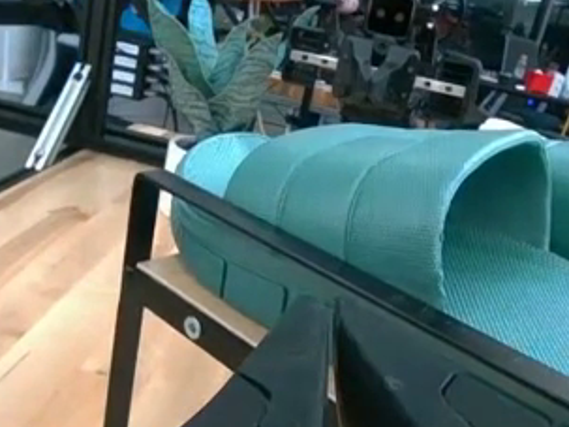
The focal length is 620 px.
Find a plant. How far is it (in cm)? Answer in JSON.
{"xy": [218, 74], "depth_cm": 59.4}
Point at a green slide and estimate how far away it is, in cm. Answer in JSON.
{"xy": [419, 202], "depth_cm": 16.4}
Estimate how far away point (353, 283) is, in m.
0.164
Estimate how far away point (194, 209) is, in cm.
20.8
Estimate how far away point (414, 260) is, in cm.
16.4
